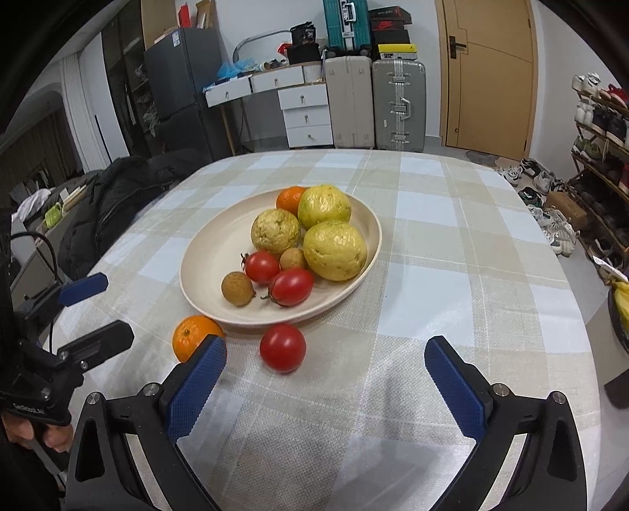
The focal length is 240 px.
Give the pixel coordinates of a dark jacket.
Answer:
(114, 204)

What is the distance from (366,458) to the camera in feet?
0.352

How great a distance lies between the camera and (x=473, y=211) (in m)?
0.265

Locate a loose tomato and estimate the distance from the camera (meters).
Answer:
(283, 347), 0.139 meters

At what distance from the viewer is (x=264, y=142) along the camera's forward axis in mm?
2204

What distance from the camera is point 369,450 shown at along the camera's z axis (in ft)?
0.364

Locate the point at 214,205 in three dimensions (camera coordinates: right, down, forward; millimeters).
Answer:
(-180, -109, 349)

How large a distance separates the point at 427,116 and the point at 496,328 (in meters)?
2.248

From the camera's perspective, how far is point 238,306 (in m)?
0.193

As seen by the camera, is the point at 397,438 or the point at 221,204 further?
the point at 221,204

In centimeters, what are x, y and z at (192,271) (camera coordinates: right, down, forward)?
(-13.1, -0.2, 21.2)

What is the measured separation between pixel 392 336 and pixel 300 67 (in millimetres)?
1841

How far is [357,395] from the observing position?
0.450ft

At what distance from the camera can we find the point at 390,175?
1.149ft

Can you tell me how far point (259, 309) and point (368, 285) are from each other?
92mm

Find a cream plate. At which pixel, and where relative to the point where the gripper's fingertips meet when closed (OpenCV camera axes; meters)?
(212, 252), offset (-0.126, -0.059, 0.117)

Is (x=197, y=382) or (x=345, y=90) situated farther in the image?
(x=345, y=90)

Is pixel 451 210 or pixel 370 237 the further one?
pixel 451 210

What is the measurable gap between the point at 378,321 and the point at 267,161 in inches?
16.79

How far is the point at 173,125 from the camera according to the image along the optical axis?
1732 mm
